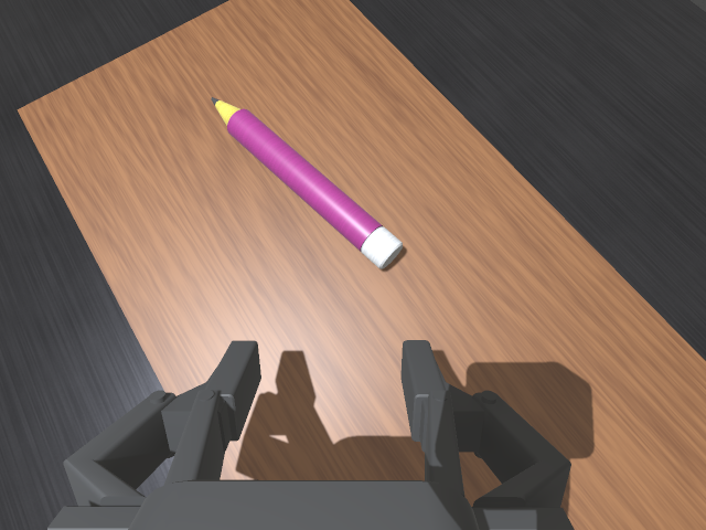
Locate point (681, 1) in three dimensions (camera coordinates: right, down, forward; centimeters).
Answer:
(22.6, -18.1, 26.4)

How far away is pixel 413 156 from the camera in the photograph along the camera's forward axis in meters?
0.23

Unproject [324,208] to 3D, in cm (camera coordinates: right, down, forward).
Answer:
(-1.5, -3.0, 20.3)

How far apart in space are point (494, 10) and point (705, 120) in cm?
15.0

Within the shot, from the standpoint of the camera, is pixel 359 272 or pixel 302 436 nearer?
pixel 302 436

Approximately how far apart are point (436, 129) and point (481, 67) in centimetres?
5.8

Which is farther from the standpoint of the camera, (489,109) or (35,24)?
(35,24)

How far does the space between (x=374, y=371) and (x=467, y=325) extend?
5.4cm

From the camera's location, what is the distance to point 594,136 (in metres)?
0.23

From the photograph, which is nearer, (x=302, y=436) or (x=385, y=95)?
(x=302, y=436)

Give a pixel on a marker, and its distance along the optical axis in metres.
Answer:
(311,186), 0.205 metres

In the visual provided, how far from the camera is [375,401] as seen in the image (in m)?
0.19

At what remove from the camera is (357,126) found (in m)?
0.24

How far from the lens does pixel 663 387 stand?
0.612 ft

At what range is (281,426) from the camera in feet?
0.61

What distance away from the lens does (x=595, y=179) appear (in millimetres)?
223

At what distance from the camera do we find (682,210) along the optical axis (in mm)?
215
